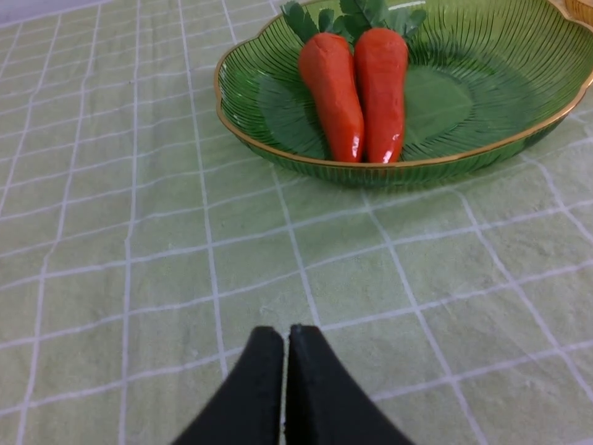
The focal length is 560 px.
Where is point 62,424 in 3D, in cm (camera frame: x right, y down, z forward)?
(-10.5, 9.1, 24.6)

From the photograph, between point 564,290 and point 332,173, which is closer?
point 564,290

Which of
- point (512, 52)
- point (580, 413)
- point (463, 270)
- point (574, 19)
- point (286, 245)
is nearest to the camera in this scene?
point (580, 413)

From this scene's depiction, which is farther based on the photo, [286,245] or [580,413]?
[286,245]

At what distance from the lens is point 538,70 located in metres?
0.39

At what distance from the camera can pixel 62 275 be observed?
1.039 feet

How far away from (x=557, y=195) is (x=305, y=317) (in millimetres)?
153

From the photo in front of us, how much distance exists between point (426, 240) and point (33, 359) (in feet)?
0.69

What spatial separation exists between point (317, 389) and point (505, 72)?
1.224 ft

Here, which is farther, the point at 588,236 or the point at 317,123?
the point at 317,123

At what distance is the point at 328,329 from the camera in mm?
264

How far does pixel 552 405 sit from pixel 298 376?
0.557 ft

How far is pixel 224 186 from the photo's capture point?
36.2 cm

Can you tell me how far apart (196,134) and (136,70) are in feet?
0.47

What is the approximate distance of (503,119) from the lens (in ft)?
1.20

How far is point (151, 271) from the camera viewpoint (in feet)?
1.02

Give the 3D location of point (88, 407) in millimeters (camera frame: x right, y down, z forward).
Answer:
(-95, 84, 251)

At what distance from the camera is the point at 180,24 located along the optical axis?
0.58 meters

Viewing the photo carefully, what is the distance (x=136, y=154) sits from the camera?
409 millimetres

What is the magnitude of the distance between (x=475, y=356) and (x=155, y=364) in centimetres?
14.5

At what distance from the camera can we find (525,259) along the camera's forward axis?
0.920 feet

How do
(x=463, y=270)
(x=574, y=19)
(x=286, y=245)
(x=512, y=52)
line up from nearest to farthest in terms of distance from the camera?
1. (x=463, y=270)
2. (x=286, y=245)
3. (x=574, y=19)
4. (x=512, y=52)

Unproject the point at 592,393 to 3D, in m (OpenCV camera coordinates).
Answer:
(0.117, 0.067, 0.225)
